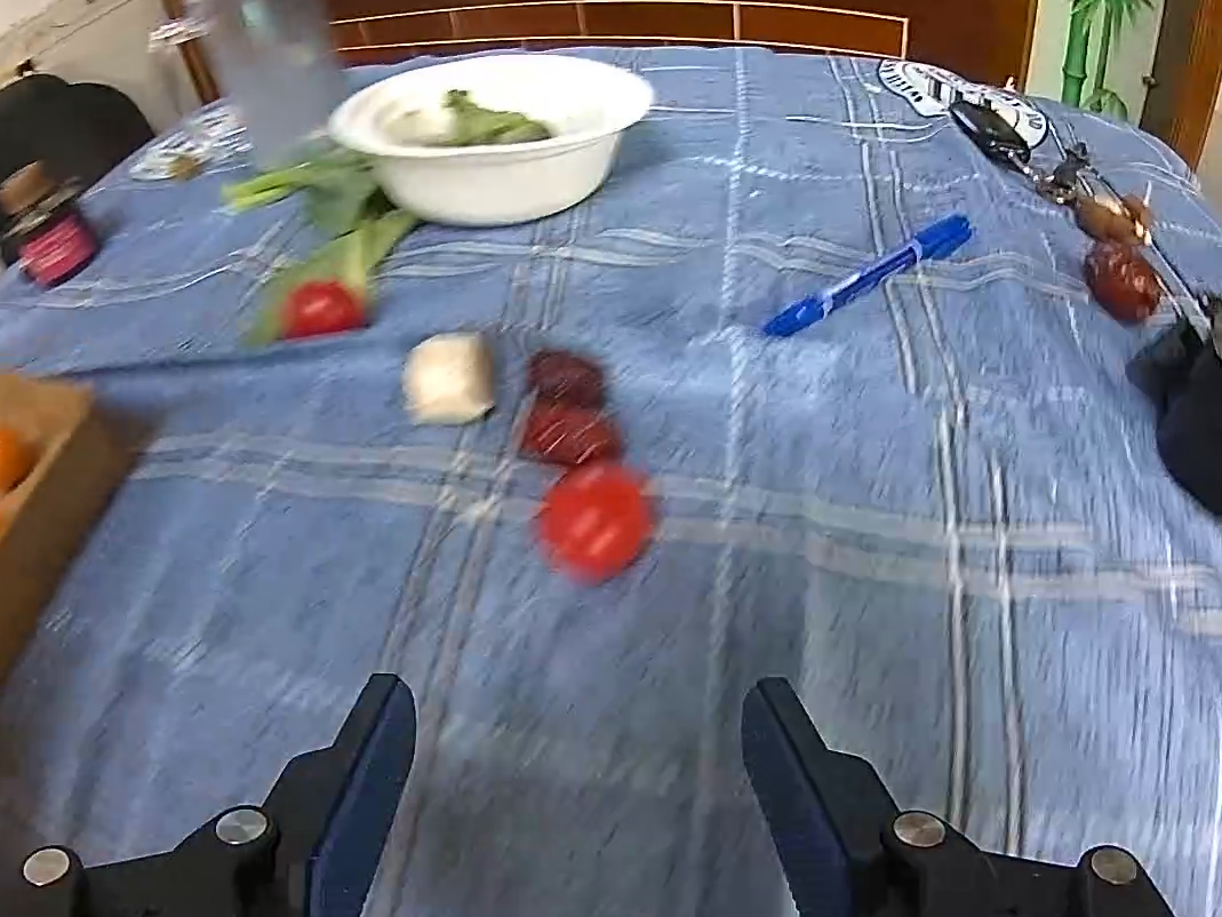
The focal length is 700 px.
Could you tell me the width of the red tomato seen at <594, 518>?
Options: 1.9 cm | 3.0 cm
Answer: 3.0 cm
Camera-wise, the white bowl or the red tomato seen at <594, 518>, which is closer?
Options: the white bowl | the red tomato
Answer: the red tomato
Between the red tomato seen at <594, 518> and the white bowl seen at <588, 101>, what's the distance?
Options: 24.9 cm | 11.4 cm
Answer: 24.9 cm
